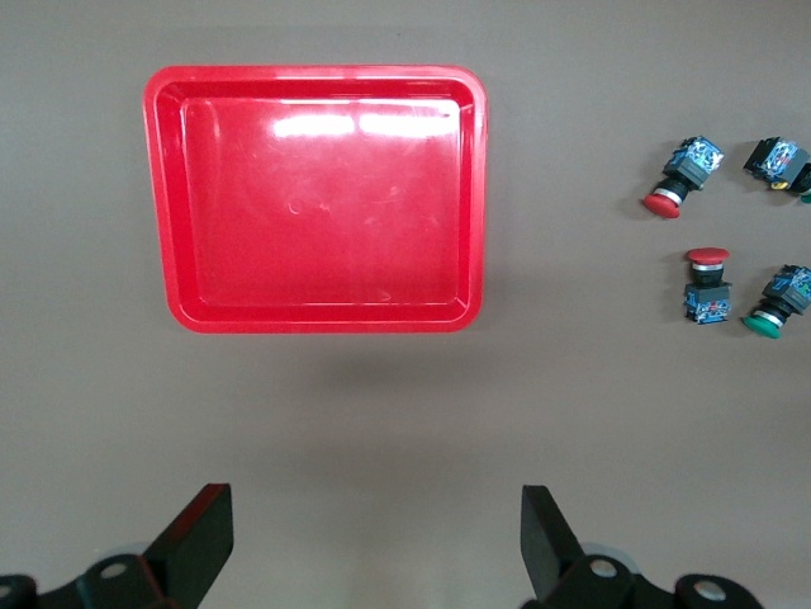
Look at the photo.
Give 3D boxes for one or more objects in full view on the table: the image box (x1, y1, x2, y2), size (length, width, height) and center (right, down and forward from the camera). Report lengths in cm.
red plastic tray: [143, 66, 487, 332]; [33.1, 26.1, 2.8]; [-8.5, -10.2, 51.0] cm

